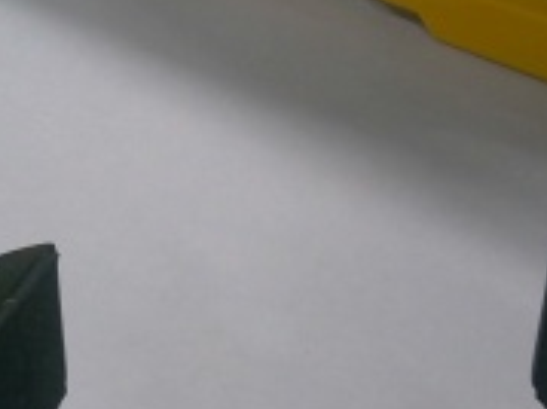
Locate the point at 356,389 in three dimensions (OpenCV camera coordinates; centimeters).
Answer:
(2.1, 4.8, 17.1)

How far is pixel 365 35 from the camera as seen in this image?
26.2 centimetres

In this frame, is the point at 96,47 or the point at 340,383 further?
the point at 96,47

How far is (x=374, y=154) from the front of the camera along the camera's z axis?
22.3 centimetres

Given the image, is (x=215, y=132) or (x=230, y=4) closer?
(x=215, y=132)

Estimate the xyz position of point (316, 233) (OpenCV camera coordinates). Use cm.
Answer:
(1.3, 0.9, 20.4)

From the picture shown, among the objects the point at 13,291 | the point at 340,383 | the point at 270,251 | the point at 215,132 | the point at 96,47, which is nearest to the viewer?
the point at 13,291

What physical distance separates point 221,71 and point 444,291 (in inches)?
4.74

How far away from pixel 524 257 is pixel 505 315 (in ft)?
0.068

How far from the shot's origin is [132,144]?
23.3cm

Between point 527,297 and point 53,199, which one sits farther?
point 53,199

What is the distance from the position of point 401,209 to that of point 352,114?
0.146ft

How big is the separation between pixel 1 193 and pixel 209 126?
0.246 feet

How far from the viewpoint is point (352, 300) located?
18.8 centimetres

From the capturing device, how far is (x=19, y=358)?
7.8 cm

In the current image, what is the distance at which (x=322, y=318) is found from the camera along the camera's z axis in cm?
18.5

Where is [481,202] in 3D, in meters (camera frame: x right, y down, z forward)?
(0.063, 0.000, 0.207)

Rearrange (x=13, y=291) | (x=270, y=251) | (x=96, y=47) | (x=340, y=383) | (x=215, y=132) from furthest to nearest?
(x=96, y=47) > (x=215, y=132) > (x=270, y=251) > (x=340, y=383) > (x=13, y=291)

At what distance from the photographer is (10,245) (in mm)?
208

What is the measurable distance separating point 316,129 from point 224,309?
0.076 metres

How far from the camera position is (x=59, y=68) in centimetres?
26.3

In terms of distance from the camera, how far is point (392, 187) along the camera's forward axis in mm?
213

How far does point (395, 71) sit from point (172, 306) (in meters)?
0.121
